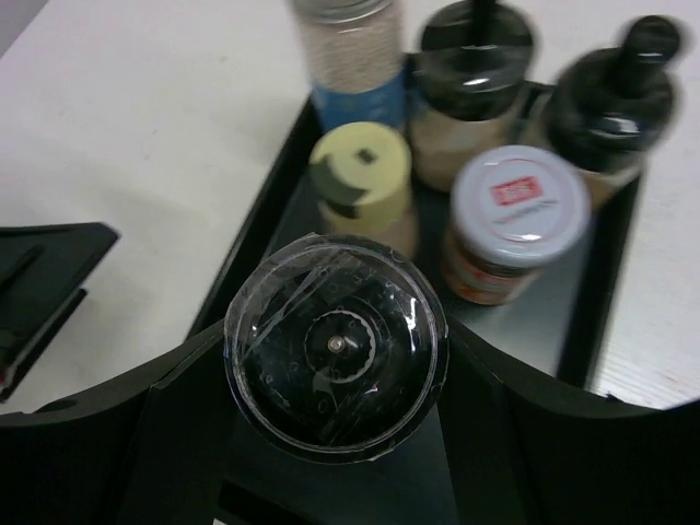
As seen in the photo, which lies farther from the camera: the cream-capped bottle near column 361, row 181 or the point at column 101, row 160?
the point at column 101, row 160

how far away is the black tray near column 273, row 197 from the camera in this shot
around 31.0cm

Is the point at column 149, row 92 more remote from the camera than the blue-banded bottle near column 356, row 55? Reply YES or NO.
YES

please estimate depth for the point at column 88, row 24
around 41.3cm

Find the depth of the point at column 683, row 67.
around 32.6cm

